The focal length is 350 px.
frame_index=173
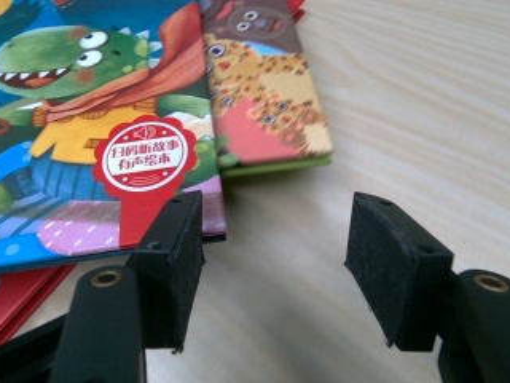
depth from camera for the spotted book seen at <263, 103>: Approx. 0.145 meters.
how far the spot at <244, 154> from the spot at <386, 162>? Approx. 0.071 meters.
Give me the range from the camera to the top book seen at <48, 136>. Approx. 0.117 meters.
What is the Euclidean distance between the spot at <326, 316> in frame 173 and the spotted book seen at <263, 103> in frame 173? Approx. 0.088 meters.
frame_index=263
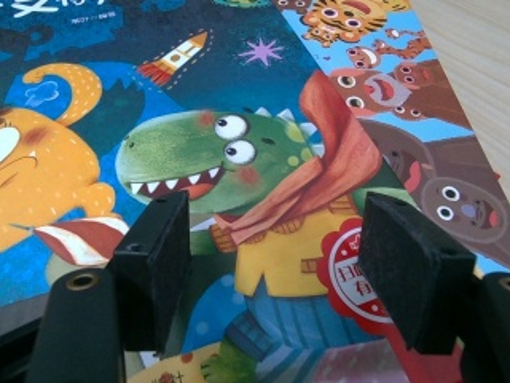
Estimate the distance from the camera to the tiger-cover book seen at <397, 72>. Approx. 0.167 meters.
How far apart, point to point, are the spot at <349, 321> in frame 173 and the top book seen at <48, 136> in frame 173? Approx. 0.125 meters.
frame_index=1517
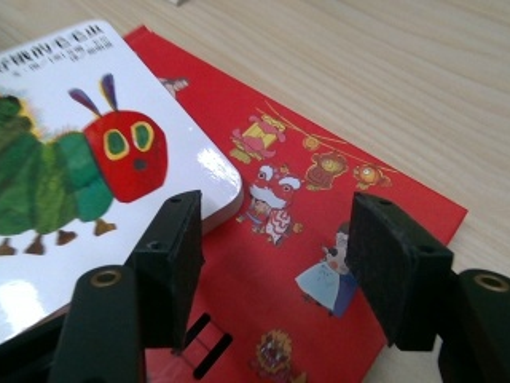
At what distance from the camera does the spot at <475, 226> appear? Approx. 0.129 meters.
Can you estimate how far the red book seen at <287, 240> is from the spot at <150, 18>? Approx. 0.160 meters.
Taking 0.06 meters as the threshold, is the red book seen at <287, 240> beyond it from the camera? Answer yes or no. Yes.
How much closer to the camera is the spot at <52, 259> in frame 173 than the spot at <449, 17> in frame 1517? 0.097 meters.
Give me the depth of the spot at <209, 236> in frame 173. Approx. 0.098 meters.
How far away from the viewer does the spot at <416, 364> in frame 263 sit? Approx. 0.083 meters.
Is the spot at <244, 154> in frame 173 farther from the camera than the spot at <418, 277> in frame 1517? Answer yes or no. Yes.
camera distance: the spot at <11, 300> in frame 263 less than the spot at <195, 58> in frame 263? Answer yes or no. Yes.
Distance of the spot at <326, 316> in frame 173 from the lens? Approx. 0.128 meters.
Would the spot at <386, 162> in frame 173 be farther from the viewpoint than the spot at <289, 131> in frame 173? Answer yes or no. Yes.
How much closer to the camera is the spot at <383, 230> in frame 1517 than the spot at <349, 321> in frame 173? 0.051 meters.
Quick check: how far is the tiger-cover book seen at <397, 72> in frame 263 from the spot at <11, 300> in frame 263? Approx. 0.176 meters.
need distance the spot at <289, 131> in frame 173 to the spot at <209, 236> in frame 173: Approx. 0.060 meters.
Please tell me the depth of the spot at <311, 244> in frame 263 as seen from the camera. Approx. 0.116 meters.
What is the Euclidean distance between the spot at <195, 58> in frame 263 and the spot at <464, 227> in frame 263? Approx. 0.133 meters.
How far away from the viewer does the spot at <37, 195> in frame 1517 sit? Approx. 0.111 meters.
